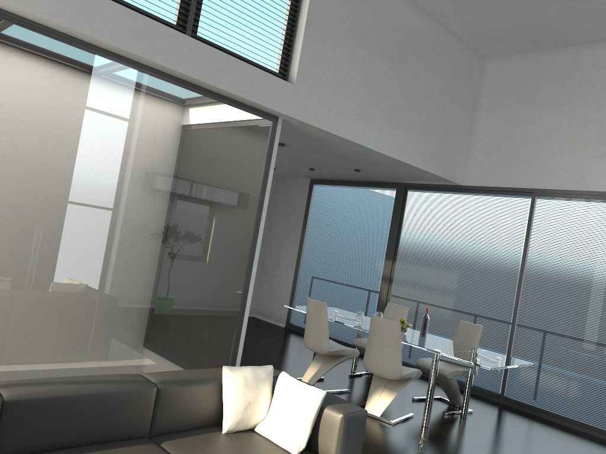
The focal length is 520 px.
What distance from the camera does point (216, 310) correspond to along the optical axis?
4778 mm

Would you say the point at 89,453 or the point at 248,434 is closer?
the point at 89,453

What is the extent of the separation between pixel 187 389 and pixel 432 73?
5.09 meters

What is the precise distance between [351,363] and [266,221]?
3.61 metres

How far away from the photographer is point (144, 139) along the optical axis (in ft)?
13.6

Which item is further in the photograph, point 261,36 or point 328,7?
point 328,7

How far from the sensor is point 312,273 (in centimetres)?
906

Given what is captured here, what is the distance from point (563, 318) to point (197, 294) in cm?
426

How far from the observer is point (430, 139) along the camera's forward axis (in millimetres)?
6624

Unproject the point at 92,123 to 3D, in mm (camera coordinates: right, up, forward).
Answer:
(-1543, 762, 3848)

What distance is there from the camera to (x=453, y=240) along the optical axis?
23.8 ft

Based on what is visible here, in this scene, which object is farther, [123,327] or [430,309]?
[430,309]

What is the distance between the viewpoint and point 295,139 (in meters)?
6.06

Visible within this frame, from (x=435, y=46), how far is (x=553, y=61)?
1521 mm

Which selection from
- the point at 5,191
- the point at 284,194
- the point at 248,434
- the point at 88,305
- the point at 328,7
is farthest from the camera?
the point at 284,194

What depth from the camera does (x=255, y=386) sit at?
3.13 m

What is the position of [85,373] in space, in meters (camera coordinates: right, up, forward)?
(-1.65, -1.11, 3.99)

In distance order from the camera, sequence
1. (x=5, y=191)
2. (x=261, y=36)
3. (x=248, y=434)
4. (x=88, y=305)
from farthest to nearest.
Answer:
(x=261, y=36), (x=88, y=305), (x=5, y=191), (x=248, y=434)

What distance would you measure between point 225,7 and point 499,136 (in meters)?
4.16

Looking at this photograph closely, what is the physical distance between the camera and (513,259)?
6627mm

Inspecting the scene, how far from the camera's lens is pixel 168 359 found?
14.7 feet

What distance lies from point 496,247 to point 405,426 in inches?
115

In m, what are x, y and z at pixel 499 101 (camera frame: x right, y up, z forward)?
(2.65, 1.69, 7.06)
